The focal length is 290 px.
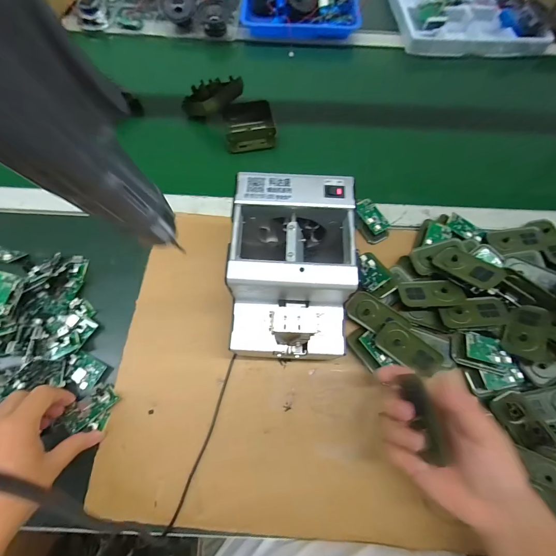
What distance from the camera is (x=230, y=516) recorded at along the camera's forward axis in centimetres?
32.1

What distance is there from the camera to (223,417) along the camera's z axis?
0.359m

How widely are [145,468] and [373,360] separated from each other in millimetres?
295

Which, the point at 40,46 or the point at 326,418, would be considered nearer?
the point at 40,46

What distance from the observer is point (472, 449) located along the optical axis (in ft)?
0.768

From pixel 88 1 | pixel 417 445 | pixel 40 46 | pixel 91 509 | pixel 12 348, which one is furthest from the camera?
pixel 88 1

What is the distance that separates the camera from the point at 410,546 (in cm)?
30.9

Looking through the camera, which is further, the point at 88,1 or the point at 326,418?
the point at 88,1

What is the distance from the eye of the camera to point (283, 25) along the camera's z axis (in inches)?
24.32

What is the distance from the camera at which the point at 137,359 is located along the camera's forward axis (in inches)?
15.05

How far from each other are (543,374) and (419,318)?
16.0 cm

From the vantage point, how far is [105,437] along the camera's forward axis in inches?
13.62

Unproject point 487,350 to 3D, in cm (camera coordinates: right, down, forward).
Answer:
(25.2, 8.7, 35.4)

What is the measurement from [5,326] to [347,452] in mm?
445

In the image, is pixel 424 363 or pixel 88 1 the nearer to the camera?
pixel 424 363

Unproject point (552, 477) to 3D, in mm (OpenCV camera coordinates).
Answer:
(299, 218, 321)

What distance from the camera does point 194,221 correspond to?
46.1 centimetres

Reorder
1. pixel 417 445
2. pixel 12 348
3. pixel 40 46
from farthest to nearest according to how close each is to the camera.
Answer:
pixel 12 348 → pixel 417 445 → pixel 40 46

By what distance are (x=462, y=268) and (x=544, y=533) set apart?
0.250 m

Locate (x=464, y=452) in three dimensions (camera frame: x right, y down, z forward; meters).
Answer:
(0.151, 0.141, 0.238)

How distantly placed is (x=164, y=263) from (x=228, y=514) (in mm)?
324

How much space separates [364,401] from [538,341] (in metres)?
0.220

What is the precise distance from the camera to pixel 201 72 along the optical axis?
2.218ft
